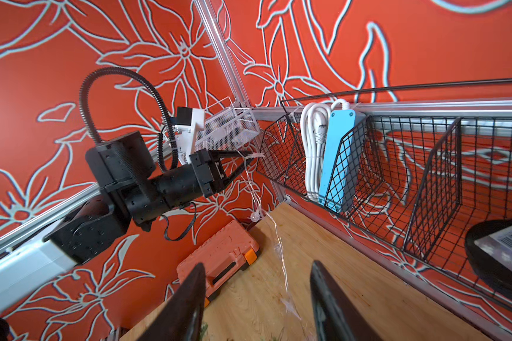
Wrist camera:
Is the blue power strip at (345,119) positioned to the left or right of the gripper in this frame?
Right
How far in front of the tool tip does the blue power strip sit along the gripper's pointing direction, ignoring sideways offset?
Around 258 mm
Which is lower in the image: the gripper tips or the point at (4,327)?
The point at (4,327)
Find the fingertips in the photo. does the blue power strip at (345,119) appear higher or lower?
Higher
